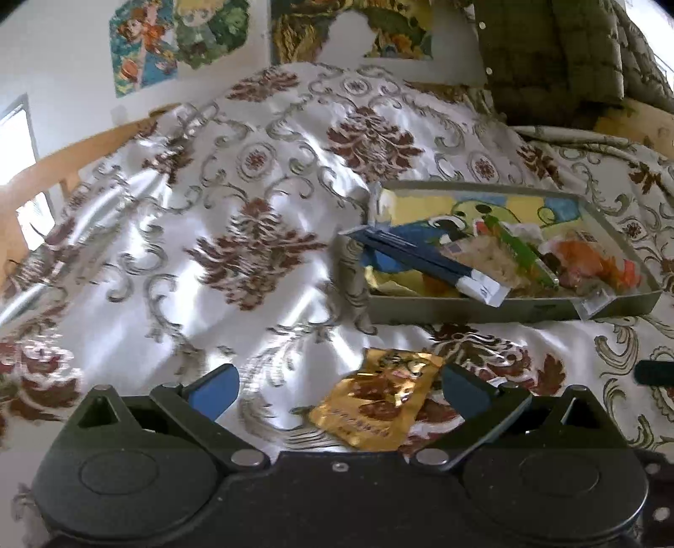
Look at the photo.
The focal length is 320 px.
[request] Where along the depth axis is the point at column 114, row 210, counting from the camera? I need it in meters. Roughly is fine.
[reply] The depth is 0.32 m.
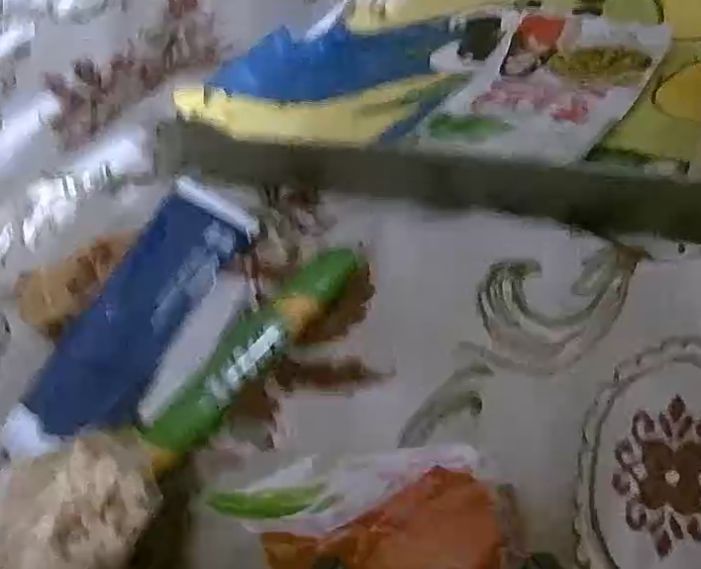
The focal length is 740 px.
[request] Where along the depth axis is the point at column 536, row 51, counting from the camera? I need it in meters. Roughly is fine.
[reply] The depth is 0.39 m.
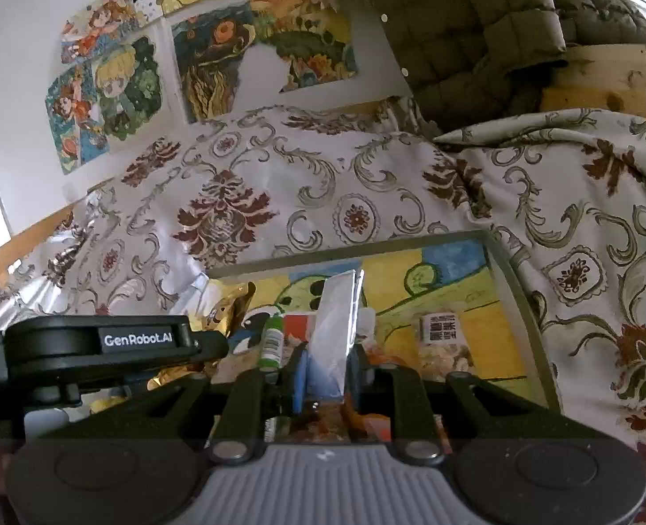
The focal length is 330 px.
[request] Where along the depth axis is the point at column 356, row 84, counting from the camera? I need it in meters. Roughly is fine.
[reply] The depth is 0.86 m.
